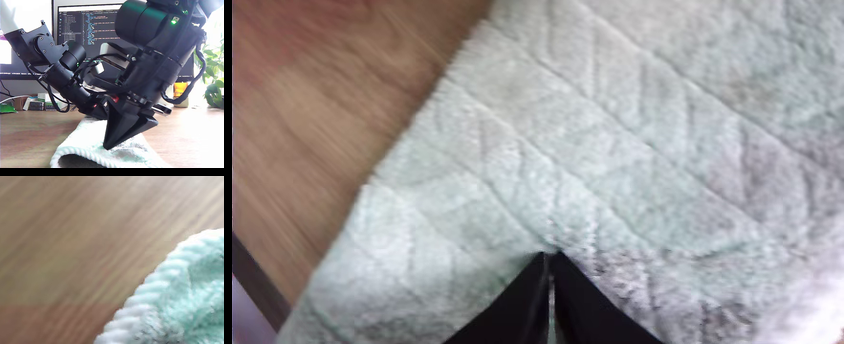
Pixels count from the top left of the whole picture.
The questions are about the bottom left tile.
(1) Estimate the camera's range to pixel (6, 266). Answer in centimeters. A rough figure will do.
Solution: 16 cm
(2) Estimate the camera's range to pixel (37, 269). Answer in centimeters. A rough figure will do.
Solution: 16 cm
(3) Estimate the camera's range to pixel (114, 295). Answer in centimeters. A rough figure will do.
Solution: 15 cm
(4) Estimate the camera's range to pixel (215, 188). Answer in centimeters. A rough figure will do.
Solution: 17 cm
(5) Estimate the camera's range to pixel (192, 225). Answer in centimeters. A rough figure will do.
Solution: 16 cm
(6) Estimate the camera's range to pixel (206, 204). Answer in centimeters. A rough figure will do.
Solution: 17 cm
